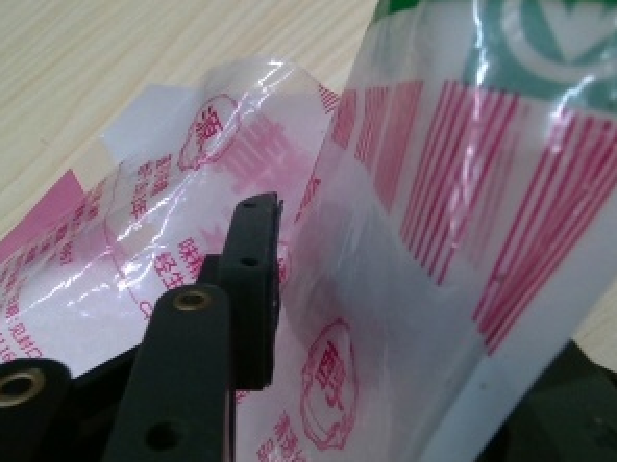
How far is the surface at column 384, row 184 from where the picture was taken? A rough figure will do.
6 cm
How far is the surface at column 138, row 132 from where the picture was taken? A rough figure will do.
18 cm
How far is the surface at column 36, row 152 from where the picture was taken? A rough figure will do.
20 cm
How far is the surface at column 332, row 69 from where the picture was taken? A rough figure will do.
17 cm
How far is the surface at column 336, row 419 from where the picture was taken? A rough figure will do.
8 cm
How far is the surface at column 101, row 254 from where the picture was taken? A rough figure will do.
14 cm
